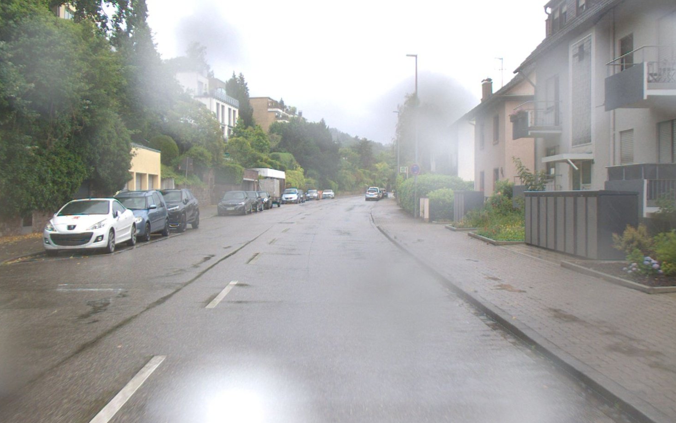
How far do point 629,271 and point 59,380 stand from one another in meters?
10.1

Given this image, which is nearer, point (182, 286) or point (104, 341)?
point (104, 341)

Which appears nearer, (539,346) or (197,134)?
(539,346)

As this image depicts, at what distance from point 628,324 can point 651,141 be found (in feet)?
47.0

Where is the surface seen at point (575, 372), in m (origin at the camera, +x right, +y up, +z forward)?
(2.10, -1.35, 6.65)

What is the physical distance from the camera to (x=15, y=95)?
2216 centimetres

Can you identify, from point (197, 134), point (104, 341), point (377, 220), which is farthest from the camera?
point (197, 134)

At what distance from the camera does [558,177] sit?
31.0 m

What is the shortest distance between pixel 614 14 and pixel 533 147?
1606 cm

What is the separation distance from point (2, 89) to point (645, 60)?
18891mm

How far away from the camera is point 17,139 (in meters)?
22.7

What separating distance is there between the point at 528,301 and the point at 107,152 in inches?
975

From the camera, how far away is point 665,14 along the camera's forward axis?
20.7 metres

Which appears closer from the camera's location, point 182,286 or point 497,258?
point 182,286

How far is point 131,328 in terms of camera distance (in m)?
8.71

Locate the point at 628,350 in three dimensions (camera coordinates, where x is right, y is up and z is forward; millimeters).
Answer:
(2841, -1291, 7341)

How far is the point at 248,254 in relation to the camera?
1813 cm

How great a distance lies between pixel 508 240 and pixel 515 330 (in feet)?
39.9

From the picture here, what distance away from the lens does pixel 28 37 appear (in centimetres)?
2369

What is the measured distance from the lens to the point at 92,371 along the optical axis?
259 inches

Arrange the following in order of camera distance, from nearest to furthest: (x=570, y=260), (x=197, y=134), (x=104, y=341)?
(x=104, y=341) < (x=570, y=260) < (x=197, y=134)

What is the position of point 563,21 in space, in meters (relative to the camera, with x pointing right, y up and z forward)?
(9.51, 7.64, 31.24)

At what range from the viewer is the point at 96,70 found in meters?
27.8
